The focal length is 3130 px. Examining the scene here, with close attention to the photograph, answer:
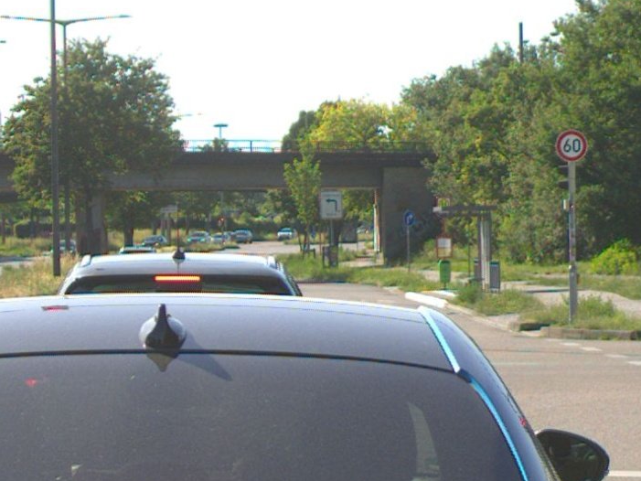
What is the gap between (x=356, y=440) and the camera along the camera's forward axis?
5.02m

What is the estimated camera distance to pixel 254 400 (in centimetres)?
536

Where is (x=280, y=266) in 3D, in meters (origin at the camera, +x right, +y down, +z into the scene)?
(-0.20, 0.13, 15.83)

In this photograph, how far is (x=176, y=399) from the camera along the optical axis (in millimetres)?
4864

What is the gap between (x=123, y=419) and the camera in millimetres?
5051

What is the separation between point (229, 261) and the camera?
1588cm

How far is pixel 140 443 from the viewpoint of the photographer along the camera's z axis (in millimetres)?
4701

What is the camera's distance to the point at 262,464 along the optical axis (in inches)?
200

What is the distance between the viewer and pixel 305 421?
522cm

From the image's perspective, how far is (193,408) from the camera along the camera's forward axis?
5054 millimetres
